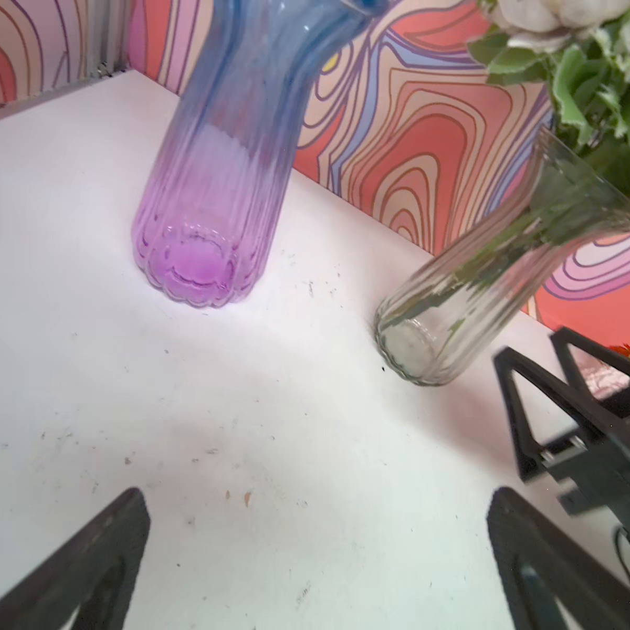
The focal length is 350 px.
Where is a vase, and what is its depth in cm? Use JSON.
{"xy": [445, 313], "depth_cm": 31.0}
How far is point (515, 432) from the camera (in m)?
0.232
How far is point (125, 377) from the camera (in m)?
0.227
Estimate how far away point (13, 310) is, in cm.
22.0
